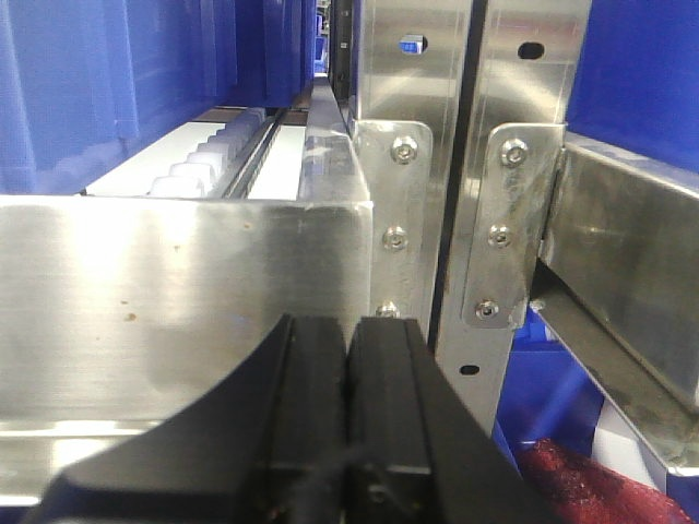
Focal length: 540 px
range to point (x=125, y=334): 0.162 metres.
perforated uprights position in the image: (x=508, y=197)
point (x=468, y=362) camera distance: 0.339 metres.
